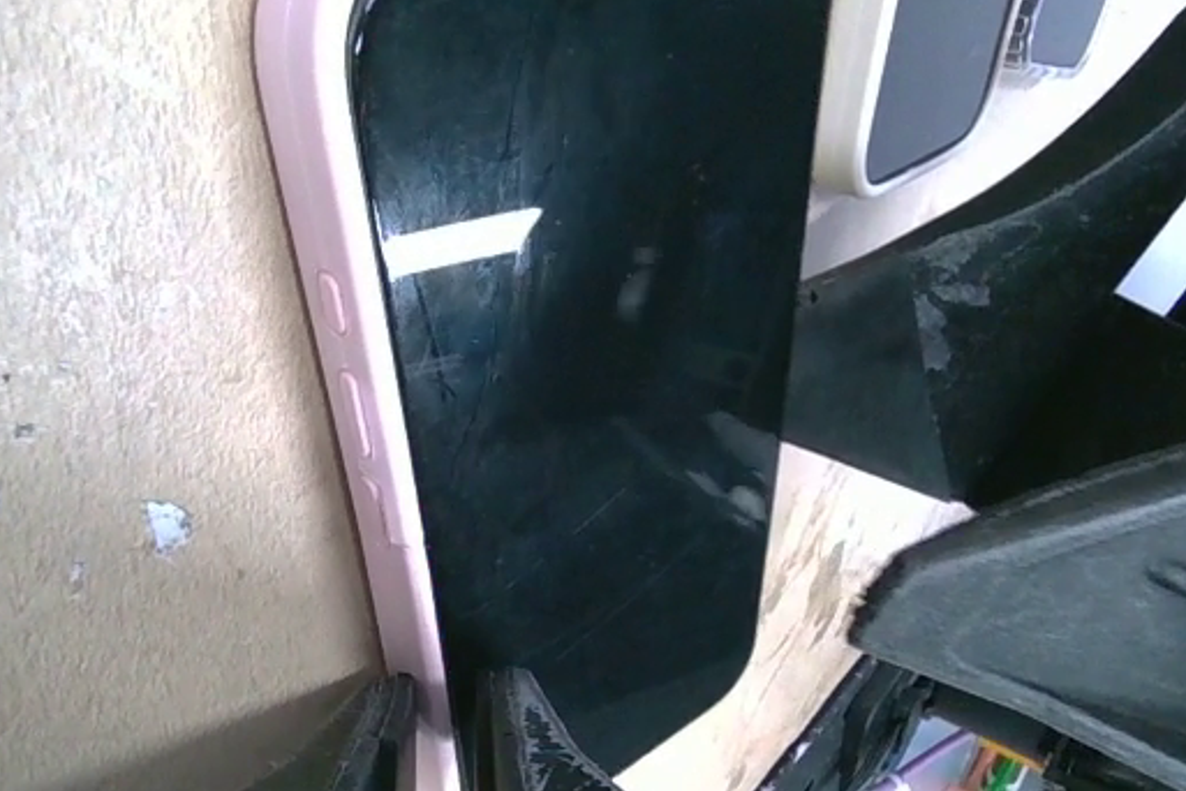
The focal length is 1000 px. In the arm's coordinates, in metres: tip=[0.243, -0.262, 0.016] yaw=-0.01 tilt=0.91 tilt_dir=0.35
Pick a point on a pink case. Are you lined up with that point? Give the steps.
Pink case: at (306, 10)
Going straight down, the gripper lands at: (450, 691)
Offset right in the picture ≈ -0.016 m
Offset up in the picture ≈ 0.091 m
Picture right, in the arm's axes = (cos(yaw), sin(yaw)) = (cos(-0.01), sin(-0.01)) = (1.000, -0.010)
Picture up, in the arm's axes = (-sin(yaw), cos(yaw)) = (0.010, 1.000)
Move = offset right * picture right + offset up * picture up = -0.016 * (1.000, -0.010) + 0.091 * (0.010, 1.000) = (-0.015, 0.091) m
Target = tip + move = (0.243, -0.262) + (-0.015, 0.091) = (0.228, -0.171) m
Distance to move = sqrt((-0.015)^2 + 0.091^2) = 0.092 m
Lined up (within 0.02 m)? 0.092 >= 0.02, so no
